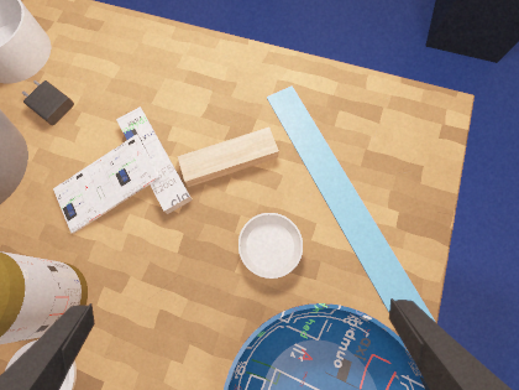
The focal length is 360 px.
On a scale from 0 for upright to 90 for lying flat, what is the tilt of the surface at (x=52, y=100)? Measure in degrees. 89
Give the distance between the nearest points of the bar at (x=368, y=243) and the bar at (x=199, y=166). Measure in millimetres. 19
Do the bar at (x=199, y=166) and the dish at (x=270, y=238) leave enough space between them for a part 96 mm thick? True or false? false
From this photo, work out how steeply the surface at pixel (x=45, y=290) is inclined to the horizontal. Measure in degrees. 90
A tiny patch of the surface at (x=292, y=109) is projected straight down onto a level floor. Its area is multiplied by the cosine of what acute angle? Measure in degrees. 0
